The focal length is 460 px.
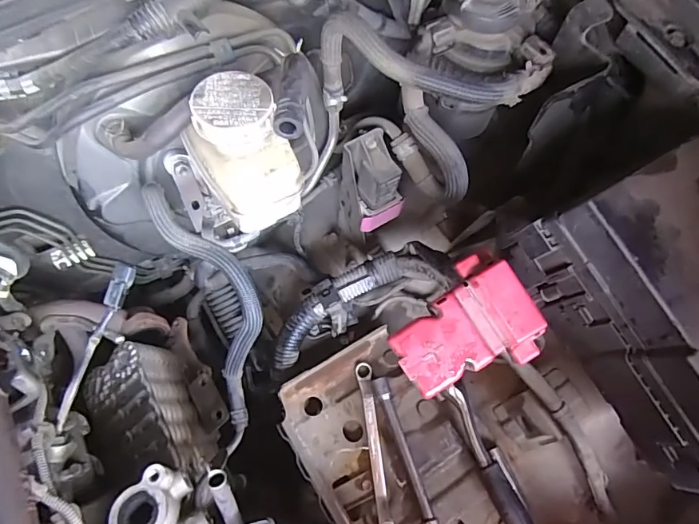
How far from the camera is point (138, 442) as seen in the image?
18.65 inches

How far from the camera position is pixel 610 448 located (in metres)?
0.445

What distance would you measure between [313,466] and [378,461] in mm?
65

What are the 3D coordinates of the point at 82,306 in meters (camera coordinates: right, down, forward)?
(-0.295, 0.049, 0.512)

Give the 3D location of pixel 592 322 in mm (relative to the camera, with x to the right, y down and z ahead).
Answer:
(183, 45, 348)

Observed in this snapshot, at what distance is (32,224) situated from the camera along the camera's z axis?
503 mm

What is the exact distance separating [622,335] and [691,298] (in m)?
0.050

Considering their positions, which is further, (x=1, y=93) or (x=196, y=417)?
(x=196, y=417)

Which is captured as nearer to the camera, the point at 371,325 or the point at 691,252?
the point at 691,252

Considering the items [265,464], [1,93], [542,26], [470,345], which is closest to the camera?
[470,345]

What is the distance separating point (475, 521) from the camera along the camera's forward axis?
0.448 meters

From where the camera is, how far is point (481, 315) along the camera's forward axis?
31.6 cm

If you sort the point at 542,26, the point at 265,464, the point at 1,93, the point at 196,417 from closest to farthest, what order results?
1. the point at 1,93
2. the point at 542,26
3. the point at 196,417
4. the point at 265,464

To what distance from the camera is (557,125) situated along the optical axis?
0.397 metres

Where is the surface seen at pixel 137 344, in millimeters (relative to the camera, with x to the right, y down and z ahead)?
(-241, 94, 525)

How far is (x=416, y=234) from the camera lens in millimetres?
539

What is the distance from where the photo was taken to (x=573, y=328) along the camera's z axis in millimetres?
370

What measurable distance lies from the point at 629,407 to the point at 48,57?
508mm

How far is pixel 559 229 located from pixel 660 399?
0.135 m

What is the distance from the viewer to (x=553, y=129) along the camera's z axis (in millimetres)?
399

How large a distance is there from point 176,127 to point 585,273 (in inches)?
12.38

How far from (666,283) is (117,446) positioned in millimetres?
510

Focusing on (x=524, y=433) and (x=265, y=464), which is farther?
(x=265, y=464)
